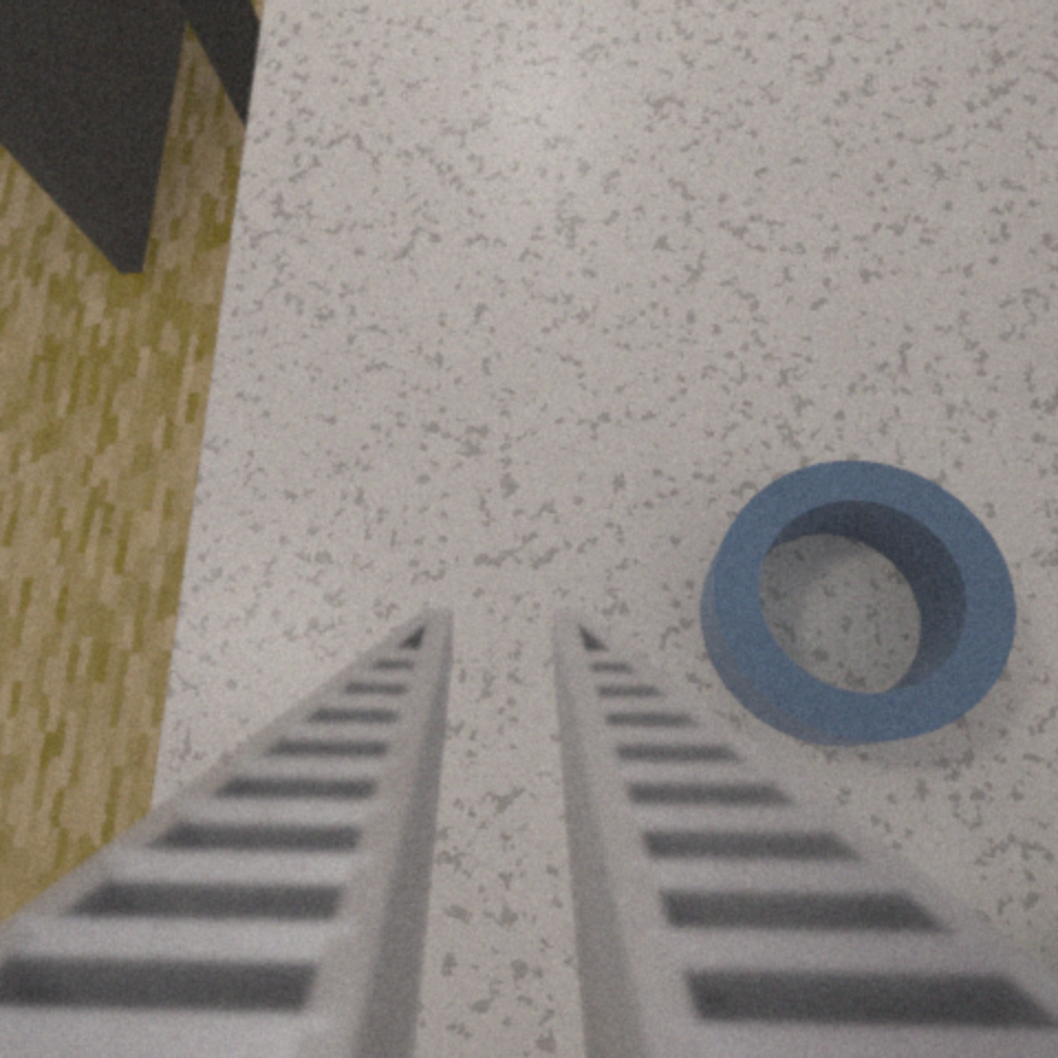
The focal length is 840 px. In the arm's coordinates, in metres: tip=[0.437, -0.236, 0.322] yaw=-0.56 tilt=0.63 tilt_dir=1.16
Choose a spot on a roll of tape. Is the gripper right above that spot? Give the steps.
Roll of tape: at (926, 560)
Going straight down, the gripper lands at: (569, 742)
Offset right in the image ≈ 0.147 m
Offset up in the image ≈ 0.072 m
Image right, in the arm's axes = (cos(yaw), sin(yaw)) = (cos(-0.56), sin(-0.56)) = (0.847, -0.531)
Image up, in the arm's axes = (-sin(yaw), cos(yaw)) = (0.531, 0.847)
Move = offset right × image right + offset up × image up = 0.147 × (0.847, -0.531) + 0.072 × (0.531, 0.847) = (0.163, -0.017) m
New position = tip + move = (0.437, -0.236) + (0.163, -0.017) = (0.600, -0.253) m
Length of the move = √(0.163² + (-0.017)²) = 0.164 m
Lined up (within 0.02 m)? 0.164 ≥ 0.02, so no
